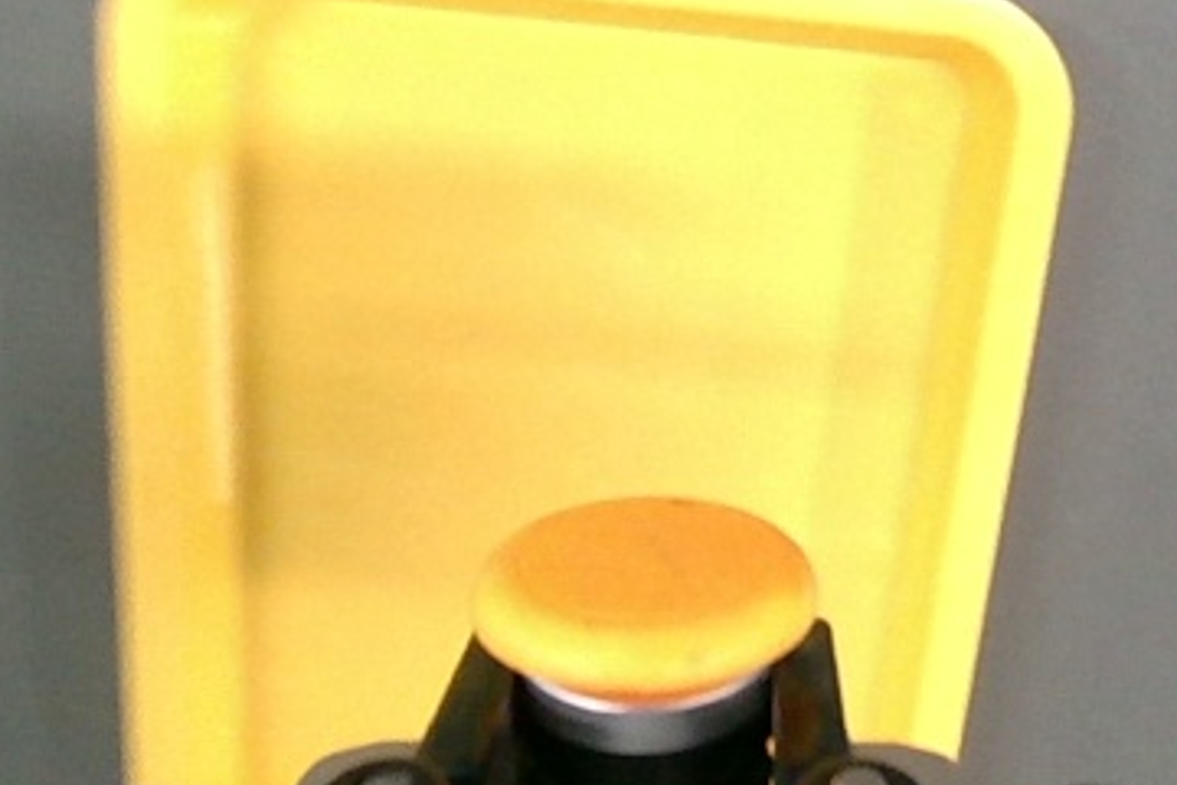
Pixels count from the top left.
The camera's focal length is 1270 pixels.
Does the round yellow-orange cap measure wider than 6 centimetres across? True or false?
false

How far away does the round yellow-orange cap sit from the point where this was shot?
about 14.0 centimetres

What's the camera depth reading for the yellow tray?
about 38.6 centimetres

